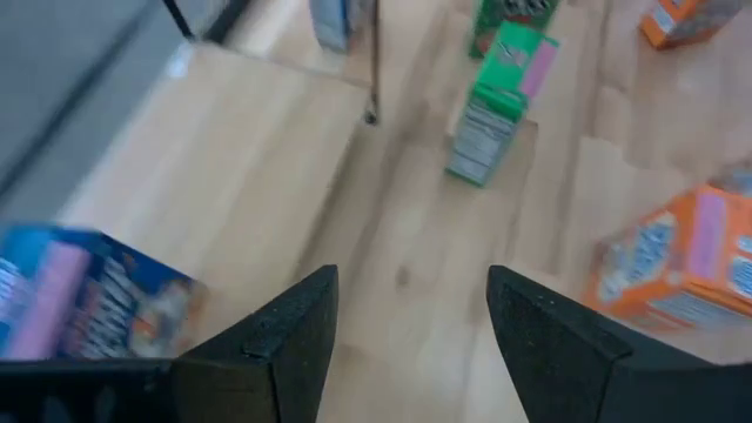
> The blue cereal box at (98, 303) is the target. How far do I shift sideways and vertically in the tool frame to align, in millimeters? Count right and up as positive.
[-139, -41]
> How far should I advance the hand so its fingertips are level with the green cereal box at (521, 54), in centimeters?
19.0
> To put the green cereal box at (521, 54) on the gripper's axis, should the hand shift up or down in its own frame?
up
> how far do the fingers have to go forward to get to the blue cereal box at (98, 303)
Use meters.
0.051
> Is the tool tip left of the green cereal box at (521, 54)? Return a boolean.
true
